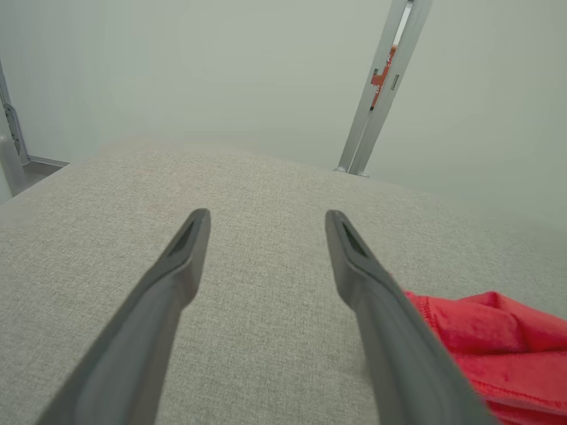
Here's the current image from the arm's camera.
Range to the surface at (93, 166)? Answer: Looks like 0.370 meters.
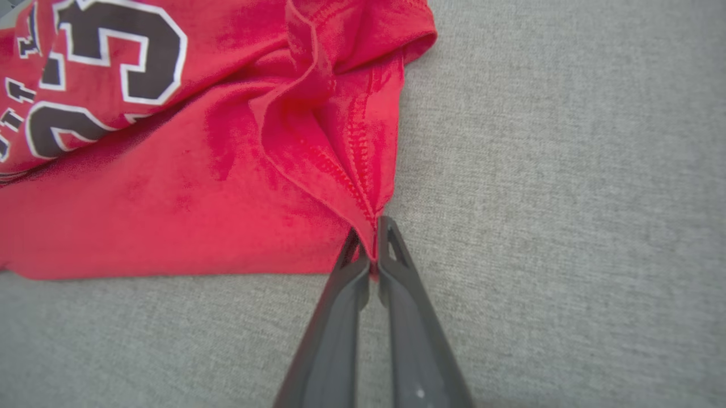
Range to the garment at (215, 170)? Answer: Looks like 0.129 meters.
